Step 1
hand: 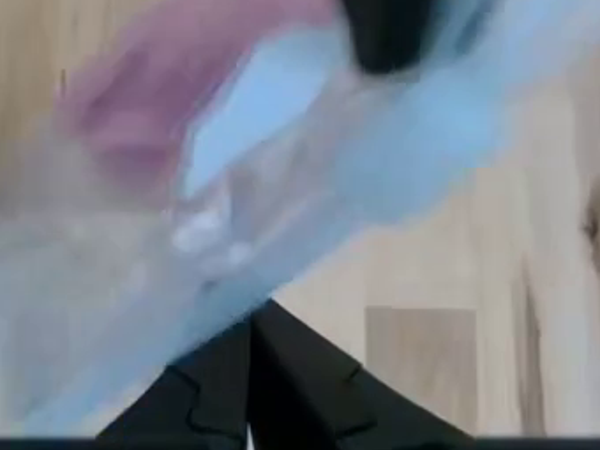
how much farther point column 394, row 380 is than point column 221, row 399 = 17.3 cm
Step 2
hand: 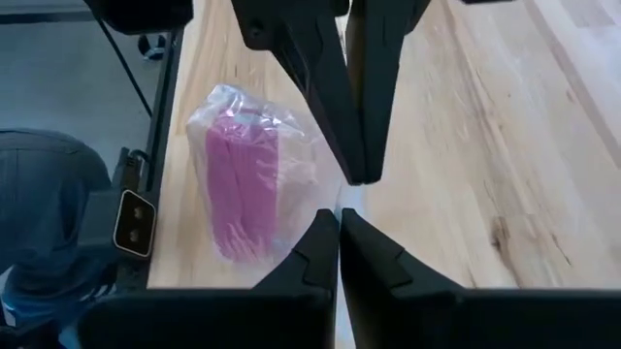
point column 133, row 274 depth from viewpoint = 24.7 cm
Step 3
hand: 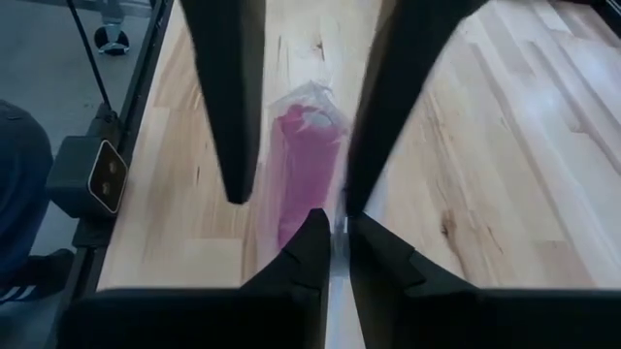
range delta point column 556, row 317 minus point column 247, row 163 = -4.5 cm
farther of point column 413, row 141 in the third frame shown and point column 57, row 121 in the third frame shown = point column 57, row 121 in the third frame shown
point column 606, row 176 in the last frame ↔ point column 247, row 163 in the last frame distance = 45.6 cm
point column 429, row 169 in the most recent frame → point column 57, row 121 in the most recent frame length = 129.1 cm
